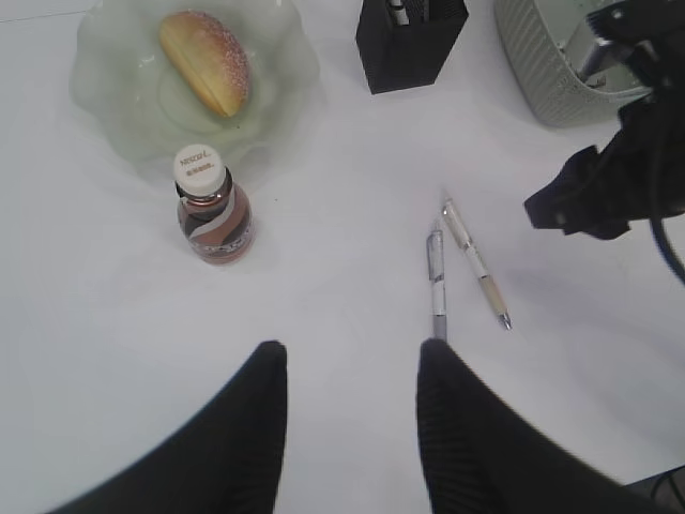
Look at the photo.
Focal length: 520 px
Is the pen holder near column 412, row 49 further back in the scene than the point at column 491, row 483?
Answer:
Yes.
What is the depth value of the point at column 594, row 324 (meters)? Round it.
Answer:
0.52 meters.
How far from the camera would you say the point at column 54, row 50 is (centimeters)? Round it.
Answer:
Roughly 53 centimeters from the viewpoint.
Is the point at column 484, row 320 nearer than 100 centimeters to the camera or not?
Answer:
Yes.
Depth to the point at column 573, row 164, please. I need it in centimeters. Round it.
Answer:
Estimated at 34 centimeters.
